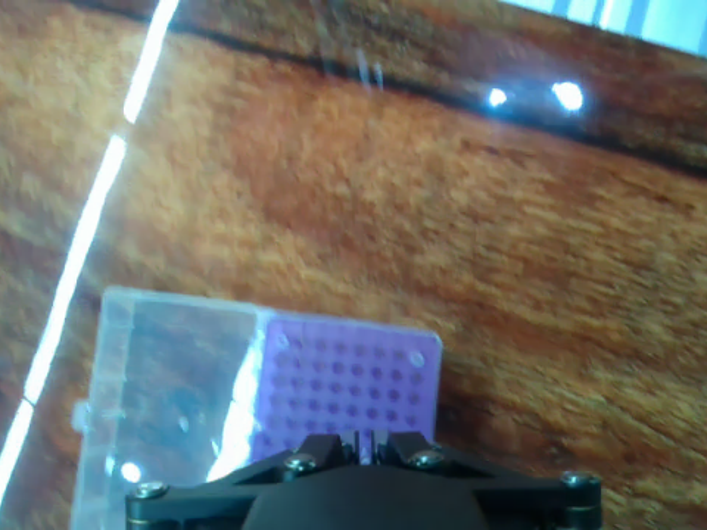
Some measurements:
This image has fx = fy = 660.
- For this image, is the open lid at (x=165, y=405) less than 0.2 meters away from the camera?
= no
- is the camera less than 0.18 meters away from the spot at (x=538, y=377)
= no
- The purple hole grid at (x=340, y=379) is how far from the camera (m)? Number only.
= 0.302
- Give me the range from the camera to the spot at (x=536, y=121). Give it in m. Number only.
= 0.349
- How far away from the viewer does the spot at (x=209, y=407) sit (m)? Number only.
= 0.352
